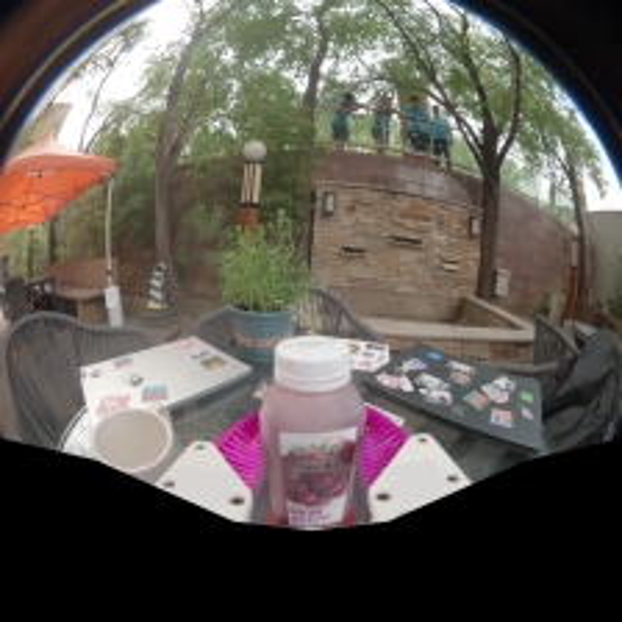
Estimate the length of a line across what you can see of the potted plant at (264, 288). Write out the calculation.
True span ≈ 17.9 cm
Edges: (226, 300), (309, 275)
Span in the image = √((309 − 226)² + (300 − 275)²) = 87 px
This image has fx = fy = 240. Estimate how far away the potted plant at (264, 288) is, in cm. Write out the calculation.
Distance = focal length × true span / span in the image = 240 × 17.9 / 87 = 49.4 cm
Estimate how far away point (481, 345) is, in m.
1.55
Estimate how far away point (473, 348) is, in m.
1.56
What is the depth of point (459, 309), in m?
3.19
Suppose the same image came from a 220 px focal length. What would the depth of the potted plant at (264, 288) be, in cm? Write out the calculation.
Distance = focal length × true span / span in the image = 220 × 17.9 / 87 = 45.3 cm
